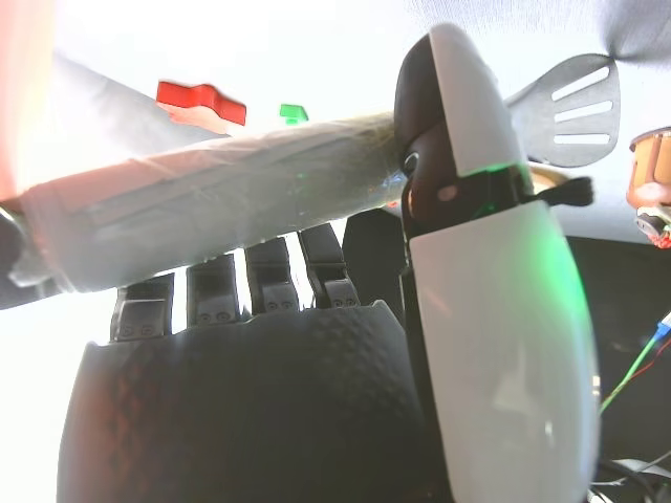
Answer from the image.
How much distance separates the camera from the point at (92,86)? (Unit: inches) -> About 10.0 in from the camera.
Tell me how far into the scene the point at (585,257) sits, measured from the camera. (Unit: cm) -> 69.1 cm from the camera.
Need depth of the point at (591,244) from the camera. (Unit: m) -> Somewhere near 0.691 m.
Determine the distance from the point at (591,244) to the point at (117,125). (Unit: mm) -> 843 mm or so.
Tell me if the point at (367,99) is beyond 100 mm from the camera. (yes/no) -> yes
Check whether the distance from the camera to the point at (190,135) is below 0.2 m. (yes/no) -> no
